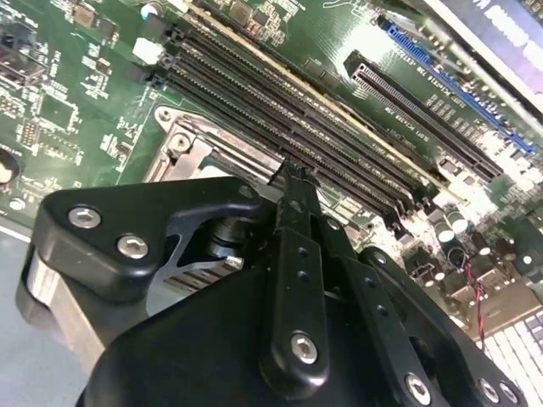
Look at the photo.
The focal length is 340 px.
depth to the spot at (432, 391)	65 mm
depth to the spot at (384, 343)	71 mm
depth to the spot at (518, 187)	173 mm
depth to the spot at (542, 308)	173 mm
depth to the spot at (148, 186)	90 mm
